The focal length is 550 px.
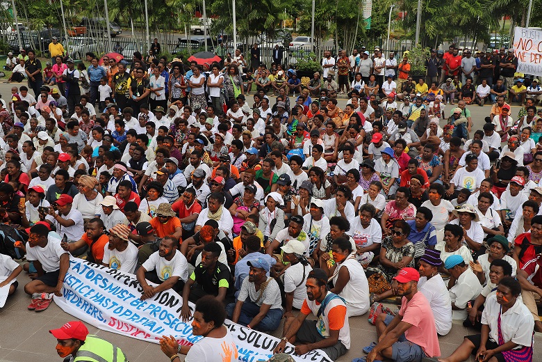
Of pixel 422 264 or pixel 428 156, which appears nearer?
pixel 422 264

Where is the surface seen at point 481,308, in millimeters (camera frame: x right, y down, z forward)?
(2453, 1488, 6438)

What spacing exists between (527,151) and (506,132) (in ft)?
7.69

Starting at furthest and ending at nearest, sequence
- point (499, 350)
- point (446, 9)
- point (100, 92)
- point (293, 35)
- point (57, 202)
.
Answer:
1. point (293, 35)
2. point (446, 9)
3. point (100, 92)
4. point (57, 202)
5. point (499, 350)

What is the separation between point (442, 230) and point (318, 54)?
1714 cm

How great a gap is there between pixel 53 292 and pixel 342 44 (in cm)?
2230

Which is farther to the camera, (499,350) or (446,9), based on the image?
(446,9)

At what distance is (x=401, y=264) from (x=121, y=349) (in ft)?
11.6

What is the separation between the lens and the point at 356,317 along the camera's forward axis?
6648mm

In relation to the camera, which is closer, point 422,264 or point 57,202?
point 422,264

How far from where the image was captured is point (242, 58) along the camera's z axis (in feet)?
69.8

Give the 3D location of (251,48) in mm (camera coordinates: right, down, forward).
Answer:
(-862, -5759, 24000)

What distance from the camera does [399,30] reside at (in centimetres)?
3272

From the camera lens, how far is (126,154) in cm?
1132

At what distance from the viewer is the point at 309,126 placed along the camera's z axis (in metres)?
13.5

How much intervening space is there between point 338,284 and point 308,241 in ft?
3.61

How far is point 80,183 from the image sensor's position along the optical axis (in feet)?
27.5

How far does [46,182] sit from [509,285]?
754 cm

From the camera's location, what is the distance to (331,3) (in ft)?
80.1

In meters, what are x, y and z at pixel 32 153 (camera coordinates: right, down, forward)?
(-4.84, -0.56, 11.18)

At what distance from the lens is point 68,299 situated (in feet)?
23.1

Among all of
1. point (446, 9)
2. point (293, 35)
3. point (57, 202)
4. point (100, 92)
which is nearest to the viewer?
point (57, 202)

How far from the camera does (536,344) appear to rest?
19.5 ft
